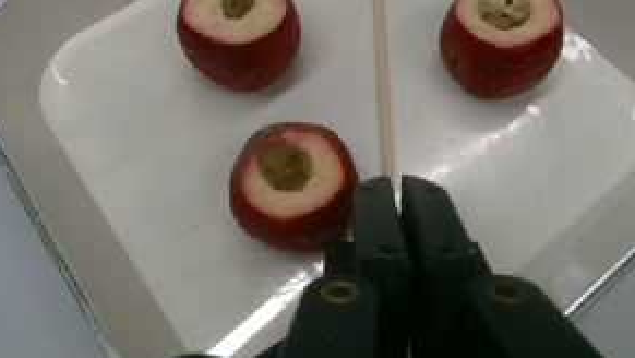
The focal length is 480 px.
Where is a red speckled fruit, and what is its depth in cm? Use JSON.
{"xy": [502, 20], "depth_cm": 11.9}
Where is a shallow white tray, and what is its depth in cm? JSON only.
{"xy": [572, 164], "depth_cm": 12.2}
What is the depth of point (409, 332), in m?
0.083
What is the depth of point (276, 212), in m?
0.099
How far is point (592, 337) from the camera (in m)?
0.108
